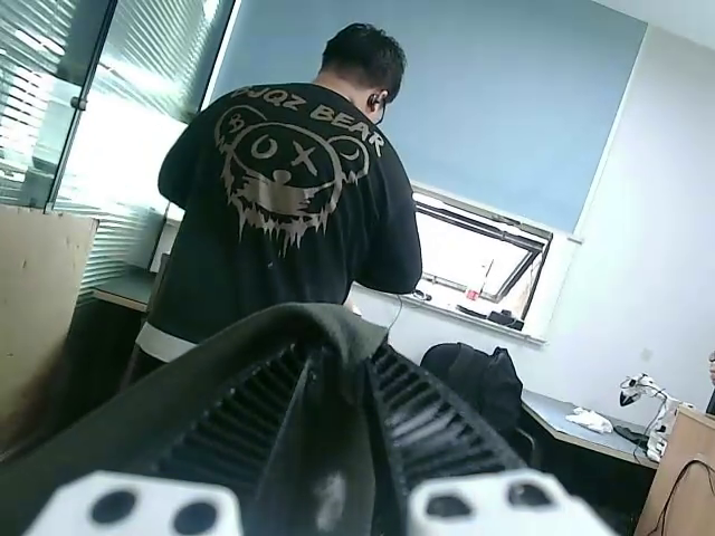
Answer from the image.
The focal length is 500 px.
nearer item, the spot at pixel (658,86) vs the spot at pixel (189,176): The spot at pixel (189,176).
the spot at pixel (565,344) ↔ the spot at pixel (189,176) distance: 1.81 meters.
the spot at pixel (632,176) camera depth: 2.11 meters.
